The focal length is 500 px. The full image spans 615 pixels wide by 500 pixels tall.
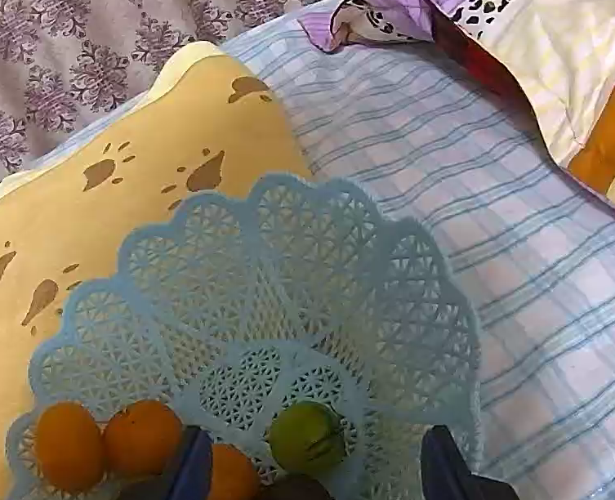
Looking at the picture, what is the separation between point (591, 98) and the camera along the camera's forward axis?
24.7 centimetres

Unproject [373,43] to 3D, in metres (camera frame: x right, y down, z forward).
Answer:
(0.068, -0.217, 0.492)

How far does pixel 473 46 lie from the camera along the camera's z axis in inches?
11.65

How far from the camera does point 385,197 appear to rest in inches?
12.06

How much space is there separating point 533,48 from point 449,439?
0.26 meters

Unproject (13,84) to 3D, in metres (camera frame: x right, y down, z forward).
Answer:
(-0.506, -0.303, 0.736)

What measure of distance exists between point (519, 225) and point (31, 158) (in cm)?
80.7

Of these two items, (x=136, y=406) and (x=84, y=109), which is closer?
(x=136, y=406)

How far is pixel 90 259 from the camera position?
35.9 cm

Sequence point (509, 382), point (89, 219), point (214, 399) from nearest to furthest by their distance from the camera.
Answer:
point (509, 382), point (214, 399), point (89, 219)

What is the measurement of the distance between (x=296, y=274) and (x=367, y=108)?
0.21m

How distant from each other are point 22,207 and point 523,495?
1.698ft

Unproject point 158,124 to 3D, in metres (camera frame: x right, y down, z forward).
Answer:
(-0.144, -0.125, 0.468)

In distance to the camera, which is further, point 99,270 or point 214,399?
point 99,270

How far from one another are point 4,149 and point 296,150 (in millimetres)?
671

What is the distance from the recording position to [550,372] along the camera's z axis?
0.611 ft

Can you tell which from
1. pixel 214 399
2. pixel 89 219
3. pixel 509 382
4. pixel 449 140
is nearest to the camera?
pixel 509 382

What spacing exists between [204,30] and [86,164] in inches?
18.67

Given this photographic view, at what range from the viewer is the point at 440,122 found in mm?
347

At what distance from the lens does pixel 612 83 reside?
0.24 m

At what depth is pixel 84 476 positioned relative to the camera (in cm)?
18.9

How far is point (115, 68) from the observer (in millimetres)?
809

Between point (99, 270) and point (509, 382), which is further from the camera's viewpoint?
point (99, 270)
